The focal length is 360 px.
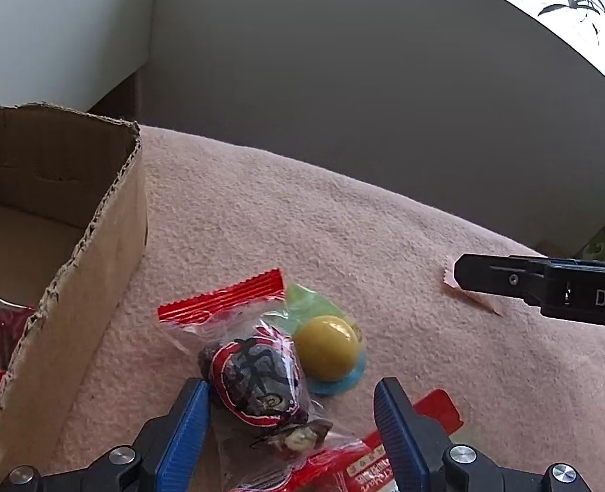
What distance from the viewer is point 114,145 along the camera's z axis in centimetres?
12.6

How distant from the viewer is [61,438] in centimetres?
9.7

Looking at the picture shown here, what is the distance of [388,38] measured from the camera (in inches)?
20.23

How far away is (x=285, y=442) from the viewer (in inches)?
4.10

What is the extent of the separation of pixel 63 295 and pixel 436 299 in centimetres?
18.0

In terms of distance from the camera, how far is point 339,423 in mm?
134

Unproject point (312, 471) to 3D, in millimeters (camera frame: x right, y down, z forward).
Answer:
(4, 75, 104)

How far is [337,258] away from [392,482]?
0.114 metres

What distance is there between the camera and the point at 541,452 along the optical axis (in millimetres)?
144

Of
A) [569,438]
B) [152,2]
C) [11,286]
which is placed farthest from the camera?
[152,2]

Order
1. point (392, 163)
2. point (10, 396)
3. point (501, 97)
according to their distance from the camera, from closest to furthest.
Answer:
point (10, 396), point (501, 97), point (392, 163)

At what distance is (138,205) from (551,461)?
0.247 metres

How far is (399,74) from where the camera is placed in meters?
0.558

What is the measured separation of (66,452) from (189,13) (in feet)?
2.094

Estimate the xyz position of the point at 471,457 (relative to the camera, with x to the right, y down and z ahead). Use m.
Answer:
(0.041, 0.049, 0.068)

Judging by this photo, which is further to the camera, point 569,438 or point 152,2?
point 152,2

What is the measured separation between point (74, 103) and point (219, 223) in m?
0.393

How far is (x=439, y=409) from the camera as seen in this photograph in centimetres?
14.4

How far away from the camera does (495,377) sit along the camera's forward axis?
170 millimetres

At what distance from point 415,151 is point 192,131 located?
439 mm

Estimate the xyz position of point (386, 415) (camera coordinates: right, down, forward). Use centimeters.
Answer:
(2.5, 4.9, 9.6)
